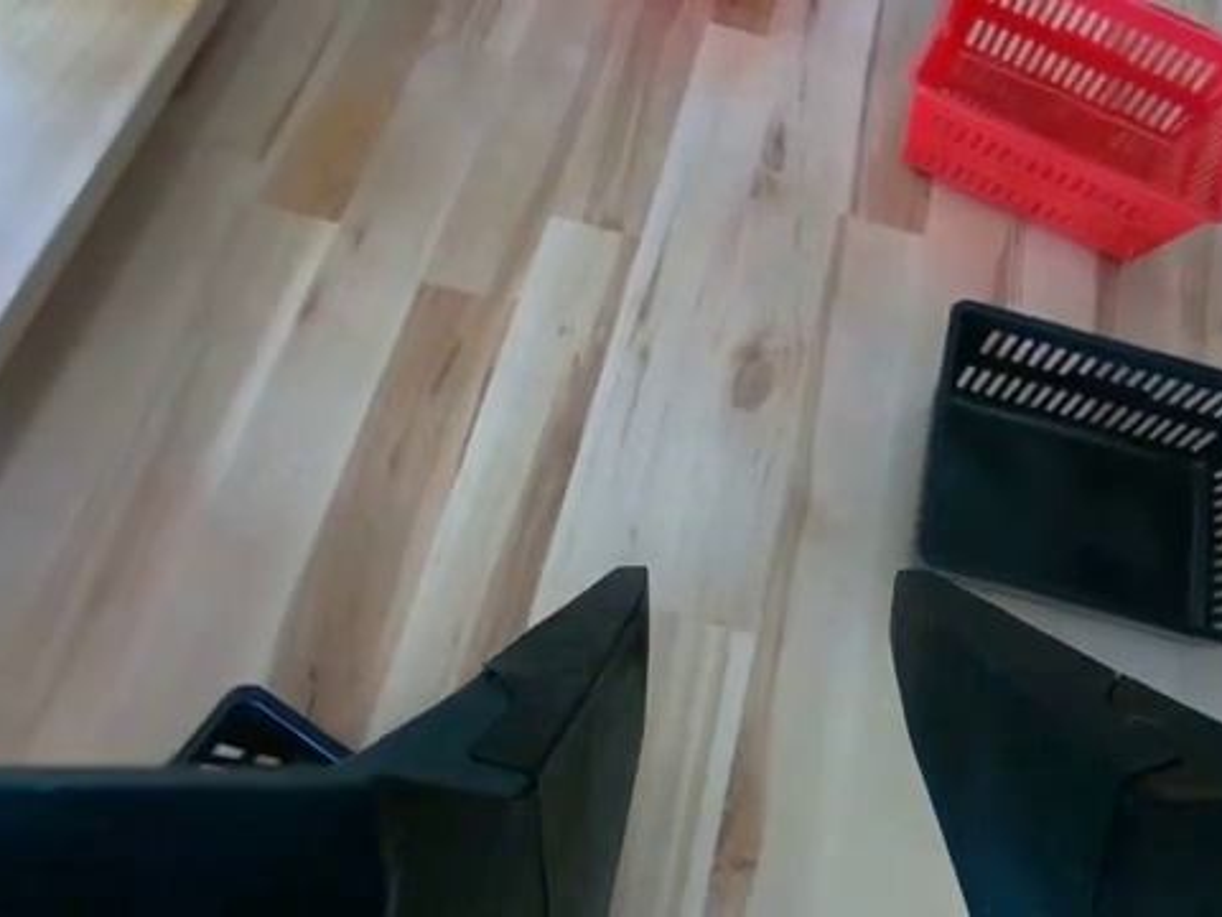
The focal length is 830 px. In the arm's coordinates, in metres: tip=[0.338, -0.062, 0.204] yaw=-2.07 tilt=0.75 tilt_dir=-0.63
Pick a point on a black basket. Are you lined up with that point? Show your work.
Black basket: at (1121, 495)
Where the gripper would land, going straight down: (675, 738)
Error right in the image ≈ 0.201 m
Error up in the image ≈ 0.104 m
Image right, in the arm's axes = (cos(yaw), sin(yaw)) = (cos(-2.07), sin(-2.07)) = (-0.479, -0.878)
Image up, in the arm's axes = (-sin(yaw), cos(yaw)) = (0.878, -0.479)
Move = error right × image right + error up × image up = 0.201 × (-0.479, -0.878) + 0.104 × (0.878, -0.479) = (-0.005, -0.226) m
New position = tip + move = (0.338, -0.062) + (-0.005, -0.226) = (0.333, -0.288) m
Distance to move = √((-0.005)² + (-0.226)²) = 0.226 m
Lined up (within 0.02 m)? 0.226 ≥ 0.02, so no
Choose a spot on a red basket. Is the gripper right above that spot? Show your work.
Red basket: at (1088, 98)
Where the gripper would land, going straight down: (675, 738)
Error right in the image ≈ 0.219 m
Error up in the image ≈ 0.328 m
Image right, in the arm's axes = (cos(yaw), sin(yaw)) = (cos(-2.07), sin(-2.07)) = (-0.479, -0.878)
Image up, in the arm's axes = (-sin(yaw), cos(yaw)) = (0.878, -0.479)
Move = error right × image right + error up × image up = 0.219 × (-0.479, -0.878) + 0.328 × (0.878, -0.479) = (0.183, -0.349) m
New position = tip + move = (0.338, -0.062) + (0.183, -0.349) = (0.521, -0.411) m
Distance to move = √(0.183² + (-0.349)²) = 0.394 m
Lined up (within 0.02 m)? 0.394 ≥ 0.02, so no
